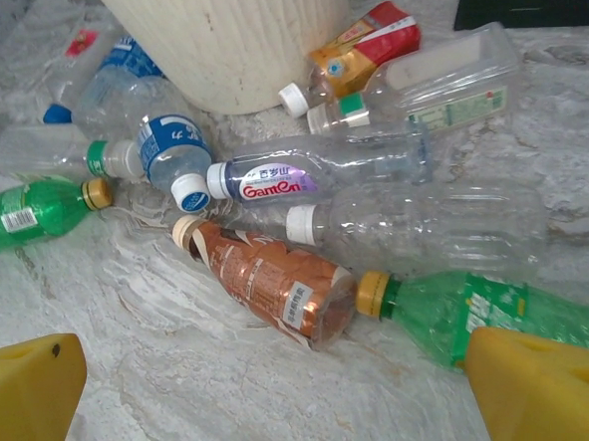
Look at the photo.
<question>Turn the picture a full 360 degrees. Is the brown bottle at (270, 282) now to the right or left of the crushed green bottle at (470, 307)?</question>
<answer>left</answer>
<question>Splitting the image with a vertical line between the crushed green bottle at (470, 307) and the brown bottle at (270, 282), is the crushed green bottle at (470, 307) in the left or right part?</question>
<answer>right</answer>
